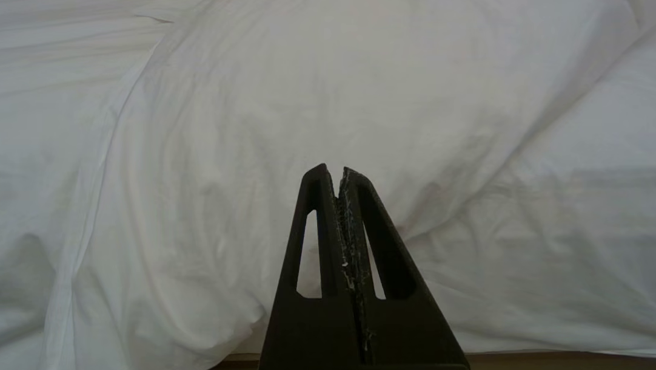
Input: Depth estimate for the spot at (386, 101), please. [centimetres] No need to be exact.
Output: Depth: 31 centimetres.
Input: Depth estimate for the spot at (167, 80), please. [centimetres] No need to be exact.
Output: Depth: 33 centimetres.
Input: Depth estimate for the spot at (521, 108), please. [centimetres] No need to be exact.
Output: Depth: 32 centimetres.
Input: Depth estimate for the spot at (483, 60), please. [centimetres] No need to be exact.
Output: Depth: 33 centimetres.
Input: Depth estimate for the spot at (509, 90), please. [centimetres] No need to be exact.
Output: Depth: 32 centimetres.
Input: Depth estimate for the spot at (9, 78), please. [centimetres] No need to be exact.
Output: Depth: 38 centimetres.
